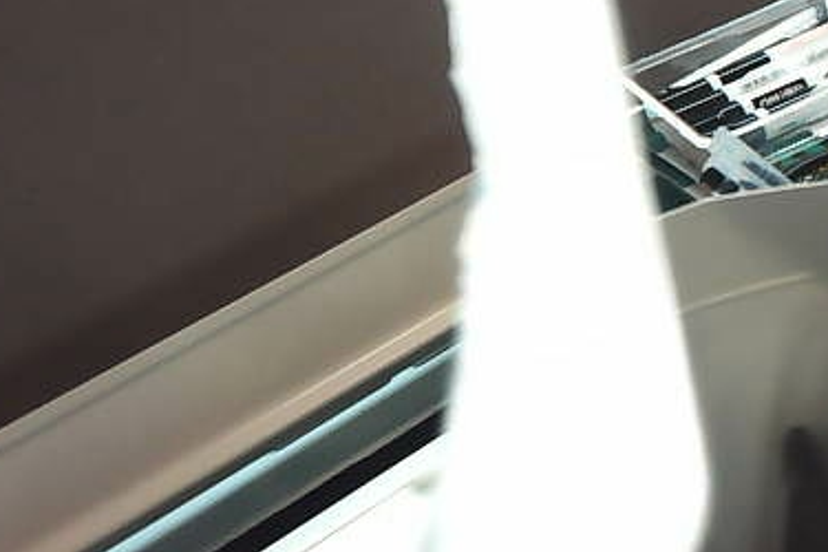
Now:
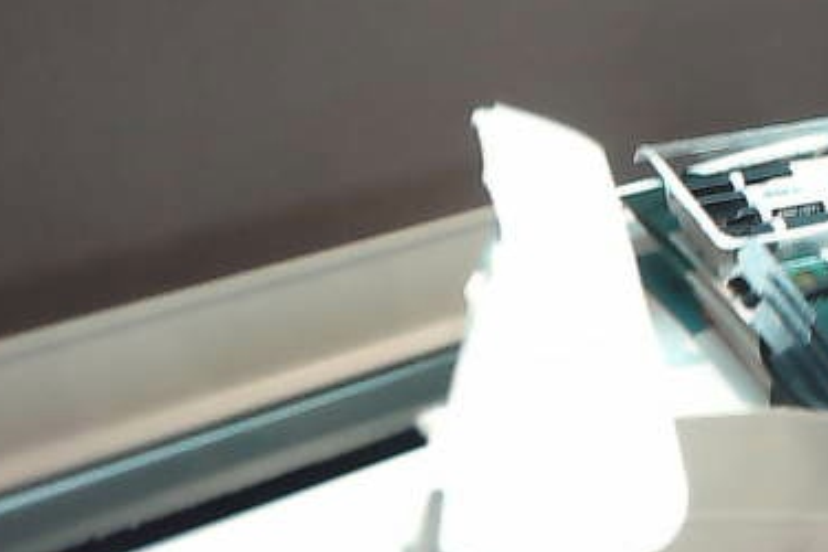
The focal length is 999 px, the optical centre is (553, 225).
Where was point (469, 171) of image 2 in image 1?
[455, 135]
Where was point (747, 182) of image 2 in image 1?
[724, 79]
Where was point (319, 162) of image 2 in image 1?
[297, 167]
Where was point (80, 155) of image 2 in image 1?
[60, 217]
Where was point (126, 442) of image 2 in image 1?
[179, 482]
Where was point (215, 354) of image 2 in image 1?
[243, 378]
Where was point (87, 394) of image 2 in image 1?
[129, 445]
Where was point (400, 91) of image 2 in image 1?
[358, 77]
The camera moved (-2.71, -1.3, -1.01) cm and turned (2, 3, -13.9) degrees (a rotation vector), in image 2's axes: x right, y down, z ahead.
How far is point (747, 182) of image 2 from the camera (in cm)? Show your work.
Same point in image 1: (724, 79)
Lens distortion: small
Corrected for the turn = (724, 79) rotated by (-2, -3, 13.9) degrees = (696, 154)
Disparity in x = 696 - 747 = -51 px
Pixels from centre = 696 - 553 = 143 px
Depth = (focal length * move right - pixels from centre * move ahead) / disparity = (999 * (-2.71) - 143 * (-1.01)) / (-51) = (-2707.29 - (-144.43)) / (-51) = -2562.86 / (-51) = 50.3 cm
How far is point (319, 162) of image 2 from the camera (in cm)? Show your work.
Same point in image 1: (297, 167)
Lens distortion: small
Corrected for the turn = (297, 167) rotated by (-2, -3, 13.9) degrees = (259, 134)
Disparity in x = 259 - 319 = -60 px
Pixels from centre = 259 - 553 = -294 px
Depth = (focal length * move right - pixels from centre * move ahead) / disparity = (999 * (-2.71) - (-294) * (-1.01)) / (-60) = (-2707.29 - 296.94) / (-60) = -3004.23 / (-60) = 50.1 cm
